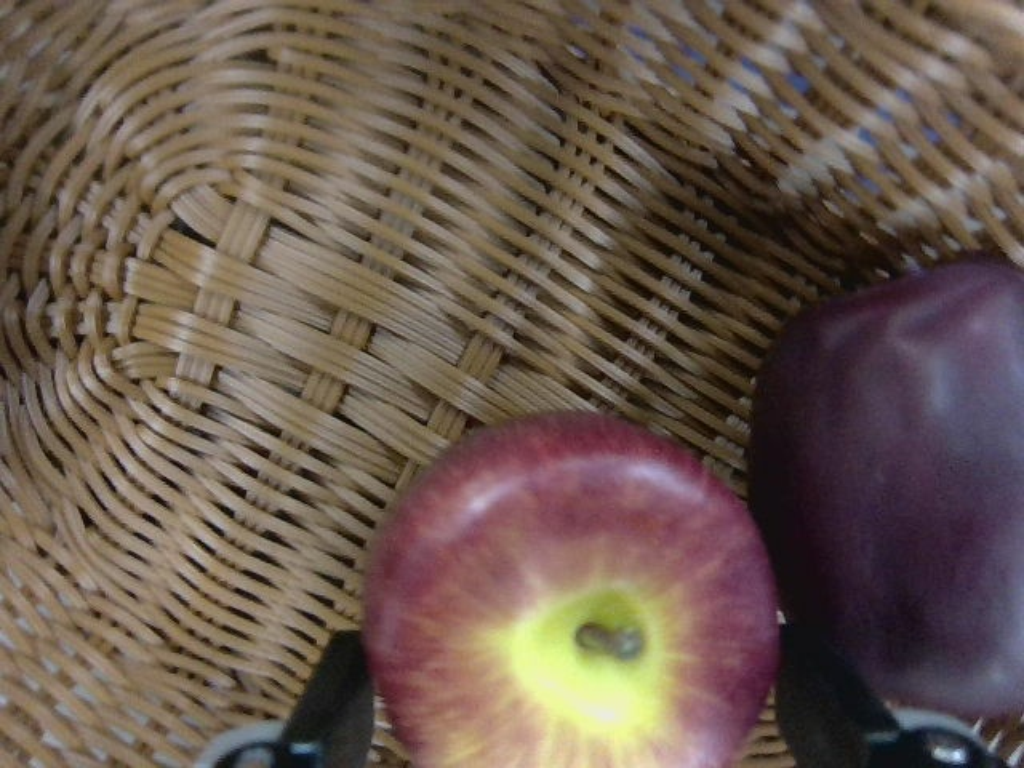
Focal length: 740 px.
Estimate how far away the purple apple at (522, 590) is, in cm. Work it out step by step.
True size ≈ 7.2 cm
Edges: (367, 590), (773, 590)
Size in the image = 773 − 367 = 406 px
Distance from the camera = focal length × true size ÷ size in the image = 740 × 7.2 ÷ 406 = 13.1 cm
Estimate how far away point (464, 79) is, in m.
0.171
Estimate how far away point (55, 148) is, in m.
0.162
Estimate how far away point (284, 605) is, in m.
0.184
